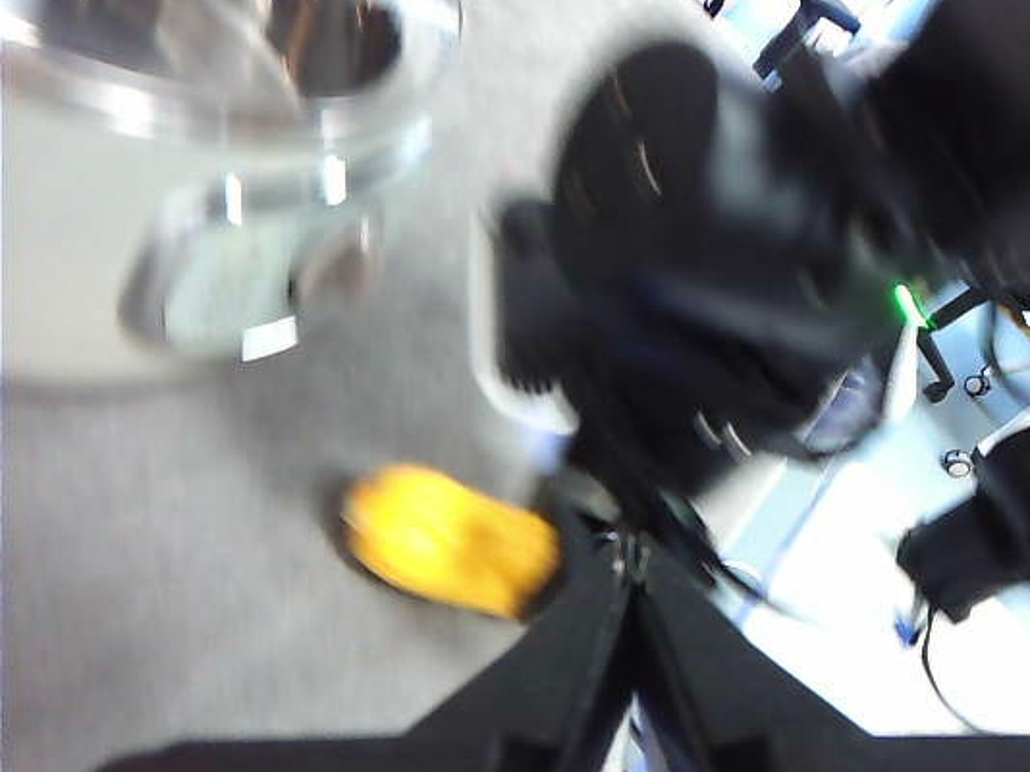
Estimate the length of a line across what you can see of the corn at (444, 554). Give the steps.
True size ~ 4.4 cm
Edge pixels: (426, 600), (471, 489)
Size in pixels = sqrt((471 - 426)**2 + (600 - 489)**2) = 120 px
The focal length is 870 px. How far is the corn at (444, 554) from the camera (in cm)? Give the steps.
Distance = focal length * true size / size in pixels = 870 * 4.4 / 120 = 31.9 cm
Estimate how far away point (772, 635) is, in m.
0.47
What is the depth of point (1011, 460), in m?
0.48
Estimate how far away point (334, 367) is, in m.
0.38
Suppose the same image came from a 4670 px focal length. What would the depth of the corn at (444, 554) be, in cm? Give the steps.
Distance = focal length * true size / size in pixels = 4670 * 4.4 / 120 = 171.2 cm
